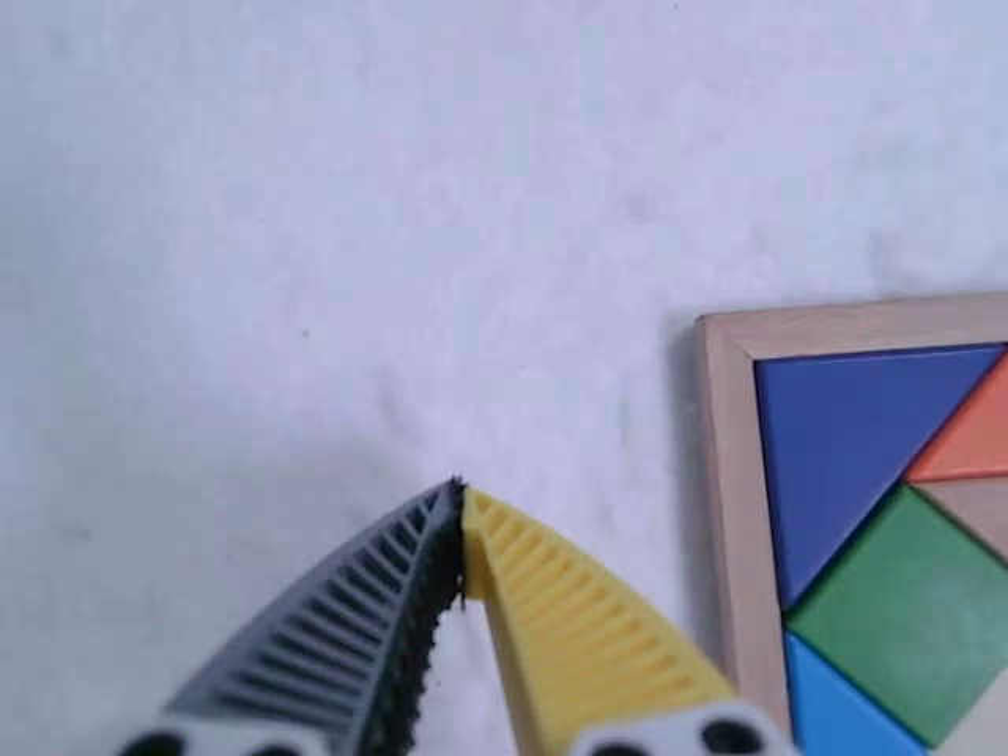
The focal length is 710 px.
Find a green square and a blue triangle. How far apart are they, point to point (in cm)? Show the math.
Green square: at (907, 615), depth: about 13.5 cm
Blue triangle: at (844, 418), depth: about 13.9 cm
Offset in the image plane: about 3.8 cm
Depth offset = 13.9 - 13.5 = 0.4 cm
Distance = sqrt(offset in the image plane^2 + depth offset^2) = sqrt(3.8^2 + 0.4^2) = 3.8 cm
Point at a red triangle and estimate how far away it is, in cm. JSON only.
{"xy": [967, 448], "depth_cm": 13.7}
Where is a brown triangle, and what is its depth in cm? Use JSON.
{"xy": [974, 503], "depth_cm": 13.7}
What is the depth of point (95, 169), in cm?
15.8
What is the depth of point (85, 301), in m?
0.156
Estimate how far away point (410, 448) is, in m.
0.150
